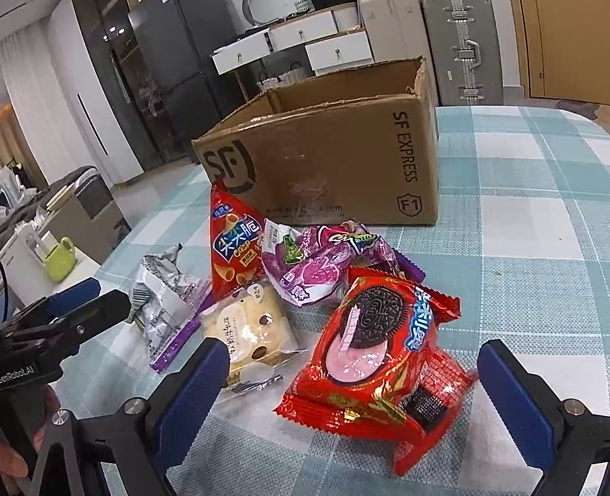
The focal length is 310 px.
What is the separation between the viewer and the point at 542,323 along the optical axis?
0.424 feet

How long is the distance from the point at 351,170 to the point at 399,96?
66mm

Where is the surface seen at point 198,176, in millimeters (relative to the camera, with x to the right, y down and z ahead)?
(-182, -120, 485)

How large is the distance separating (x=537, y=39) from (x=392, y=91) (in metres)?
1.920

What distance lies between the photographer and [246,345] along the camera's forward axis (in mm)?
175

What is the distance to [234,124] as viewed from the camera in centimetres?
30.2

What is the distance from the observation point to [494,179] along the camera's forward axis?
9.31 inches

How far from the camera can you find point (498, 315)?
14.6 centimetres

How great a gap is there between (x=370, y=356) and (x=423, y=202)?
139 mm

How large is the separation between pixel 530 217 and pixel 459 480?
7.64 inches

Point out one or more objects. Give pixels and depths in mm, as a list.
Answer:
- red crisp bag (234, 241): 223 mm
- red Oreo pack (379, 352): 106 mm
- pale cake pack (249, 337): 179 mm
- open SF cardboard box (333, 161): 212 mm
- purple bag (323, 261): 157 mm

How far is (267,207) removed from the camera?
27.5 centimetres

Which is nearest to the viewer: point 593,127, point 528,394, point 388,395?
point 528,394

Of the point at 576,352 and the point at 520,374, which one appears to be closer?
the point at 520,374

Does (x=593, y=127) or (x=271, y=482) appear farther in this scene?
(x=593, y=127)

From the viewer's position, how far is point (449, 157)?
0.287 m

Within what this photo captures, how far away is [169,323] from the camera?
20.8 cm

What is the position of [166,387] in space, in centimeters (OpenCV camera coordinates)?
(-4.2, 4.0, 7.7)
